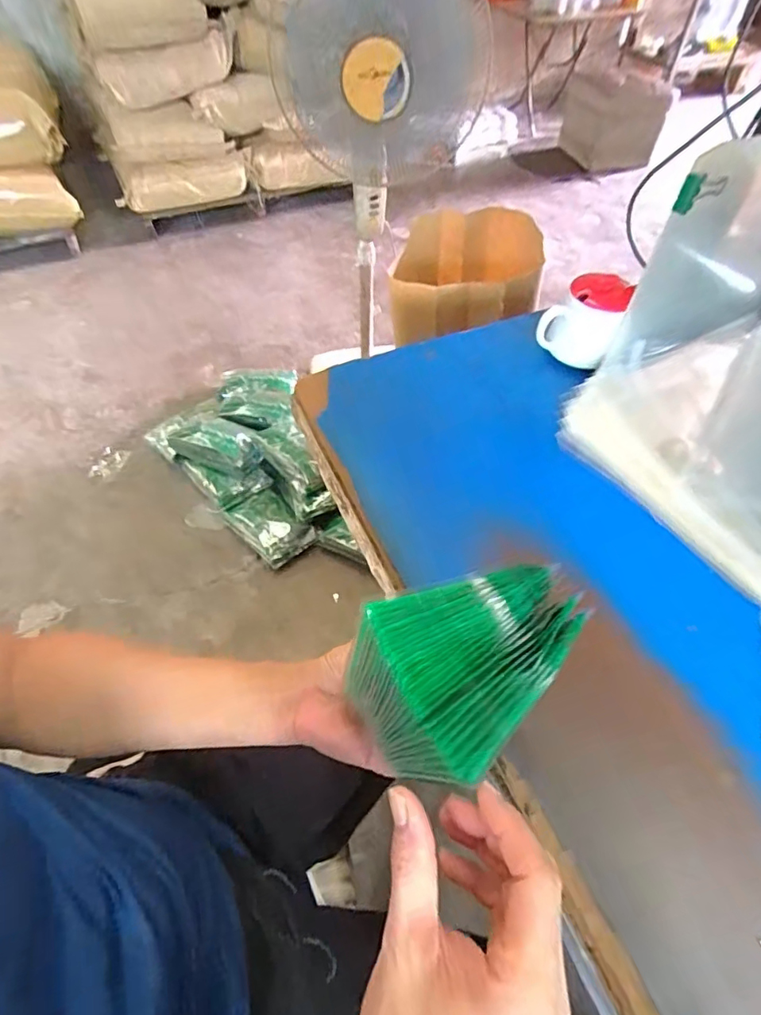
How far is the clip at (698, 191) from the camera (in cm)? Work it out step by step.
Endpoints: (672, 212), (726, 177)
True span ≈ 6.1 cm
Span in pixels = √((726 - 672)² + (212 - 177)²) = 64 px
Focal length ≈ 520 px
Depth = focal length · true span / span in pixels = 520 · 6.1 / 64 = 49.6 cm
